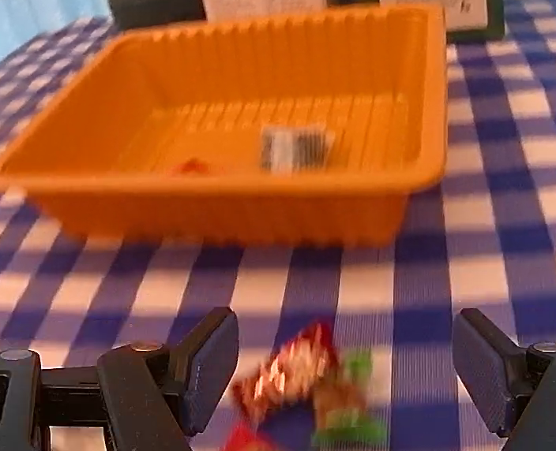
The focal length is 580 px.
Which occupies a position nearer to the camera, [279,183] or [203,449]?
[203,449]

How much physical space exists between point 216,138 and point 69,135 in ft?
0.363

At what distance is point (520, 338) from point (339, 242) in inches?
4.51

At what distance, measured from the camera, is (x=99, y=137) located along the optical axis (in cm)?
43.2

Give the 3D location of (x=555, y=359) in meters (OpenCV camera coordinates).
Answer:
(0.044, 0.022, 0.086)

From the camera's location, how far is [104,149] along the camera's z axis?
1.433 ft

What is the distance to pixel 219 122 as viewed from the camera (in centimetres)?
46.2

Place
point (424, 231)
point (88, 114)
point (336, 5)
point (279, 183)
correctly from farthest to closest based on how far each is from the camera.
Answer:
1. point (336, 5)
2. point (88, 114)
3. point (424, 231)
4. point (279, 183)

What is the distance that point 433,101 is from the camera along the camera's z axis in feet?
0.982

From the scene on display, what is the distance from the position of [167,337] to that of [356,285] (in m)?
0.100

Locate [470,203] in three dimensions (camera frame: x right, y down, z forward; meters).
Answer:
(0.110, -0.012, 0.328)

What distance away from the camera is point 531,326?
25.1cm

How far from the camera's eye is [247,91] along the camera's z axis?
46.5 cm

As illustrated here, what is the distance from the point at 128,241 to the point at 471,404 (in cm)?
23.0

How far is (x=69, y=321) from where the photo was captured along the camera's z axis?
1.052 ft

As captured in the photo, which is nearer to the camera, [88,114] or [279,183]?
[279,183]

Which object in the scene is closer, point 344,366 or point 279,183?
point 344,366

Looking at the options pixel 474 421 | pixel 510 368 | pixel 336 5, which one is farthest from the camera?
pixel 336 5

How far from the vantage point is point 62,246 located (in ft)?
1.240

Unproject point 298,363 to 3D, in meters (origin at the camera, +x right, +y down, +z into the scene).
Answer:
(0.008, 0.058, 0.242)

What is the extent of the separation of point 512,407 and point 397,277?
21.0cm

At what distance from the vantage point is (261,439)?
21.7 cm

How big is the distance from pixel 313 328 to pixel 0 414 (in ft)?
0.614
